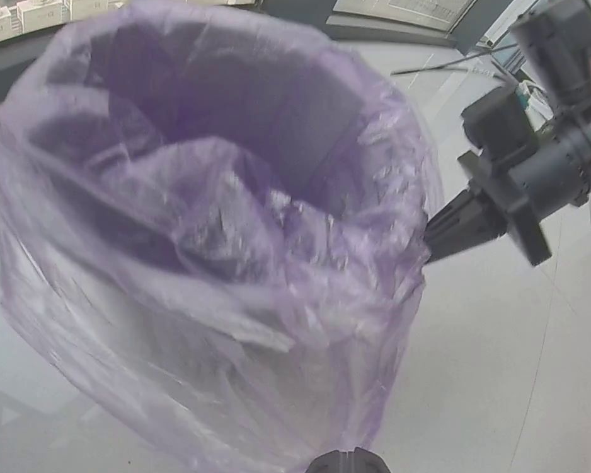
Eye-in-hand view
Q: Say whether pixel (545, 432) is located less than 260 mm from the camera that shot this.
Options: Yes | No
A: No
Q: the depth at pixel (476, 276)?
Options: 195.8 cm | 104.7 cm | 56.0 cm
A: 56.0 cm
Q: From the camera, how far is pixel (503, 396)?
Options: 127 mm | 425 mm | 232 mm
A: 425 mm
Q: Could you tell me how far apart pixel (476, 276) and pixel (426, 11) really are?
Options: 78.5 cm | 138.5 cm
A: 138.5 cm
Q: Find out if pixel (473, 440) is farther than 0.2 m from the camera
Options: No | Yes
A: Yes
